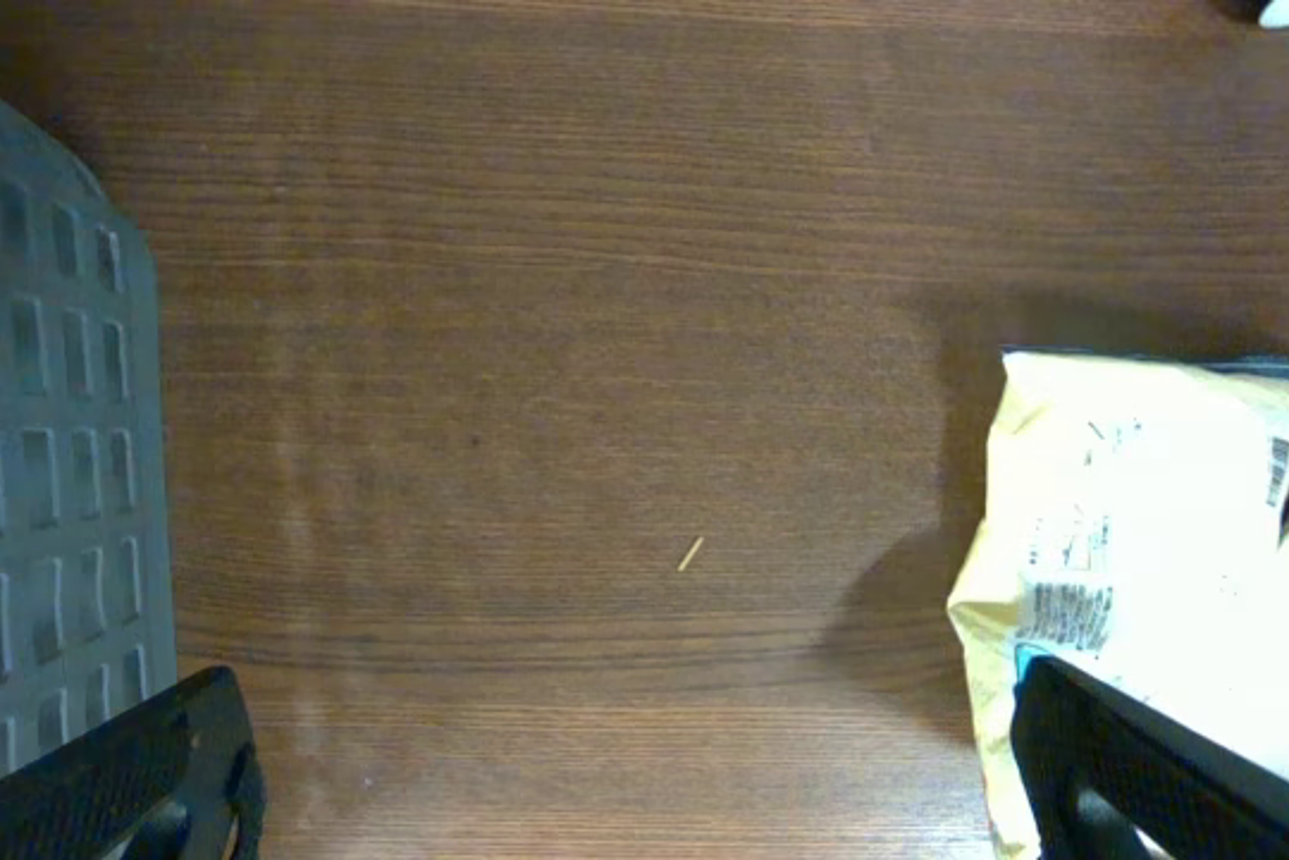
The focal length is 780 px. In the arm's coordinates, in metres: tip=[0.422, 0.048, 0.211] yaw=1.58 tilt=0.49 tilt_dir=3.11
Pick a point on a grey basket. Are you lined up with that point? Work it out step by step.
Grey basket: pixel (22, 600)
Spot straight below the gripper: (621, 532)
Error right in the picture ≈ -0.158 m
Error up in the picture ≈ -0.010 m
Picture right, in the arm's axes = (cos(yaw), sin(yaw)) = (cos(1.58), sin(1.58)) = (-0.009, 1.000)
Picture up, in the arm's axes = (-sin(yaw), cos(yaw)) = (-1.000, -0.009)
Move = error right × picture right + error up × picture up = -0.158 × (-0.009, 1.000) + (-0.010) × (-1.000, -0.009) = (0.011, -0.158) m
Goal = tip + move = (0.422, 0.048) + (0.011, -0.158) = (0.433, -0.110) m
Length of the move = √(0.011² + (-0.158)²) = 0.158 m
Lined up (within 0.02 m)? 0.158 ≥ 0.02, so no
